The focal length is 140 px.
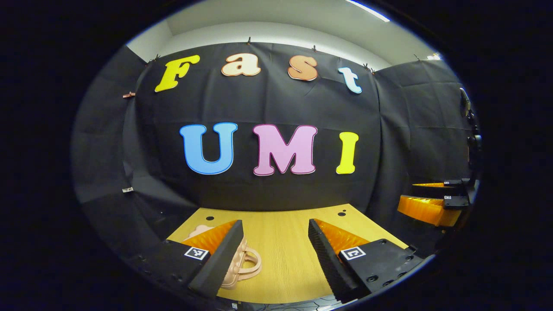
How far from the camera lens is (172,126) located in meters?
0.64

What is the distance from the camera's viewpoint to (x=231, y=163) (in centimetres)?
74.1

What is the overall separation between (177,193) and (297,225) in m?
0.85

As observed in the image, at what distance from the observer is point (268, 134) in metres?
0.73

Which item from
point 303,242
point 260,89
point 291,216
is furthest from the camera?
point 291,216

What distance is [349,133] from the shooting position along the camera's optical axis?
807mm

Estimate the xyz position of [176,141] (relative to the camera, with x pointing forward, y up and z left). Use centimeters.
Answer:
(66.3, 11.6, 59.4)

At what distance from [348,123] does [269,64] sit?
659 mm

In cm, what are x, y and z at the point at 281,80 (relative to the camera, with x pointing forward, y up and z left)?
(69.6, 52.7, -3.3)

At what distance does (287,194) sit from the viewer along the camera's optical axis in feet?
2.72

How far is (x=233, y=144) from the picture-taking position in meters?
0.72

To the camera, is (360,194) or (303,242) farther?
(360,194)

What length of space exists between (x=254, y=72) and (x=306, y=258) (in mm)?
1106

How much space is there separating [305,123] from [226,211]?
2.739ft

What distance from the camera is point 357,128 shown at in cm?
81.2

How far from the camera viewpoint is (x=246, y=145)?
2.413 ft

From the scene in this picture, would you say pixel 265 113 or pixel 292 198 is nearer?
pixel 265 113

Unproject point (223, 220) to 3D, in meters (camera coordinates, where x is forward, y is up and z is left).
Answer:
(0.743, -0.440, 0.330)

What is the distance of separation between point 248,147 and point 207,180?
34.6 cm

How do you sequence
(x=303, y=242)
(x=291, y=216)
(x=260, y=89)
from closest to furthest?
(x=303, y=242) < (x=260, y=89) < (x=291, y=216)

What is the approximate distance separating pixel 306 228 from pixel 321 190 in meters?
0.30

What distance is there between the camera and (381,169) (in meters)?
0.86

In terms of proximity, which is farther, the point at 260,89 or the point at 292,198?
the point at 292,198
